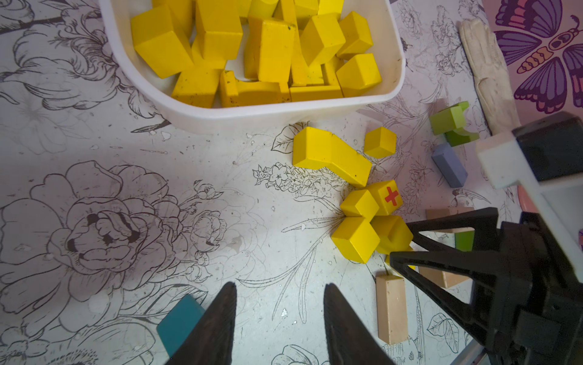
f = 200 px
(1) Which of the yellow block at 161,41 or the red cross could the wrist camera touch with a shorter straight move?
Solution: the yellow block
(2) To widen the gap between the yellow block at 161,41 and the red cross by moving only the red cross, should it be shoved left or right in the image?
Solution: right
(3) From the viewpoint of someone standing in front of the camera but facing toward the lens, on which side, right or left, does the red cross sit relative to the yellow block at 161,41?
Solution: left
(4) Would the red cross need a longer hook than the teal block at 181,320 to pull it in to the camera?
Solution: yes
(5) Reading the photo as a north-up map, which of the yellow block at 161,41 or the red cross would you reach first when walking in from its northern edge?
Solution: the yellow block
(6) Suppose the image is a map with north at the bottom. Is the teal block at 181,320 north of the yellow block at 161,41?
Solution: yes
